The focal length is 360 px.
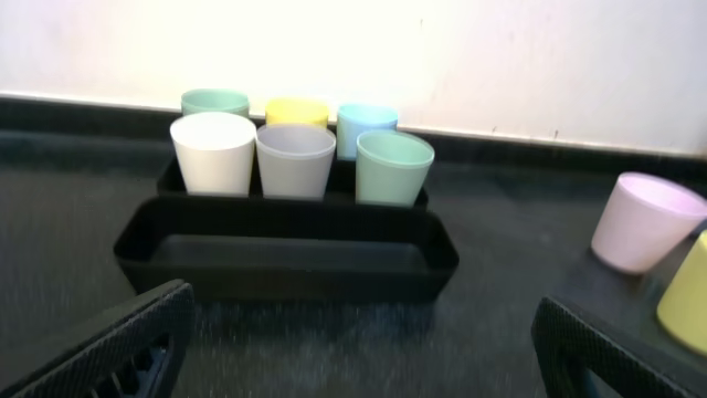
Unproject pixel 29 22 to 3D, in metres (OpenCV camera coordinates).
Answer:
(-0.355, -0.199, 0.400)

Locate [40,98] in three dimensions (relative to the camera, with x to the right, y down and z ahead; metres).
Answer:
(-0.380, -0.126, 0.441)

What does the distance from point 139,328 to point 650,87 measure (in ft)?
2.197

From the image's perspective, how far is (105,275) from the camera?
0.285 metres

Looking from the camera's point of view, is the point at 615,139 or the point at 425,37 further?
the point at 615,139

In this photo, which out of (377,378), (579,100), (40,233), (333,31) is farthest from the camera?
(579,100)

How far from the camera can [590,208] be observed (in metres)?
0.480

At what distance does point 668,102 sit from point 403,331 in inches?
21.85

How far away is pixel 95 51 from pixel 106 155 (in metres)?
0.122

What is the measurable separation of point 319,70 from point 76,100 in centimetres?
31.2

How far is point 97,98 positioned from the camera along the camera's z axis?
1.487 ft

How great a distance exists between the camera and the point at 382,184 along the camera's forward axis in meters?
0.326

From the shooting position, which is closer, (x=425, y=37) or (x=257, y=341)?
(x=257, y=341)

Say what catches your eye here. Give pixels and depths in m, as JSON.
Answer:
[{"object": "tray", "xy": [289, 285], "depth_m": 0.268}]

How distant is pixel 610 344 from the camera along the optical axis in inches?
2.53

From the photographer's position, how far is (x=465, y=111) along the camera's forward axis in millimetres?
494

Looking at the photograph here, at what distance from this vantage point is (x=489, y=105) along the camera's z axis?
0.494 meters

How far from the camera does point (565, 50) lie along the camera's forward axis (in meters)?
0.463
